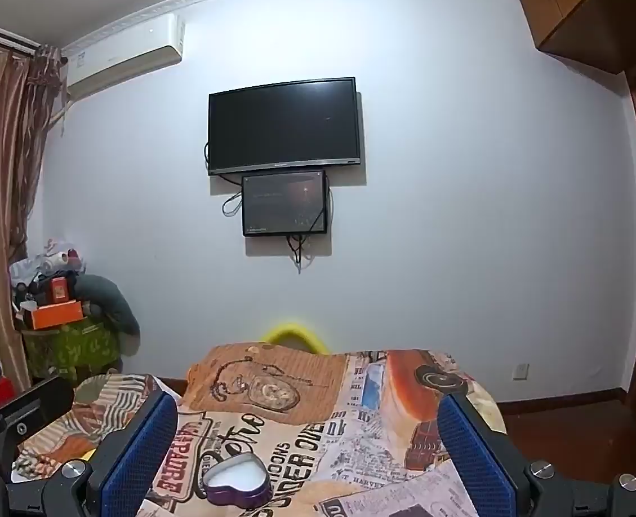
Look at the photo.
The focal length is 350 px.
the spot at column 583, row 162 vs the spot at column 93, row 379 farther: spot at column 583, row 162
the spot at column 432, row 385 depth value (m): 0.81
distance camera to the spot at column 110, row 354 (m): 1.67
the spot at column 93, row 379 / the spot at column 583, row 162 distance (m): 2.60
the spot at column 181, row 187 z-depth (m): 1.71
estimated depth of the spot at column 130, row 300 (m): 1.77
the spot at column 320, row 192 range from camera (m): 1.56
